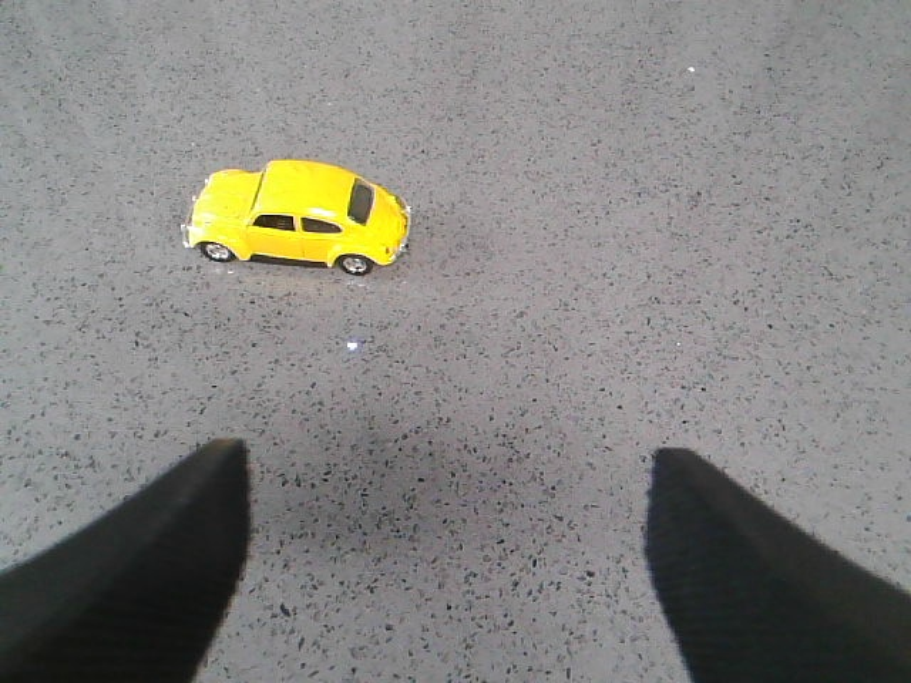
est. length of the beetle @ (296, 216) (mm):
106
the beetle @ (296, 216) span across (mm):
48
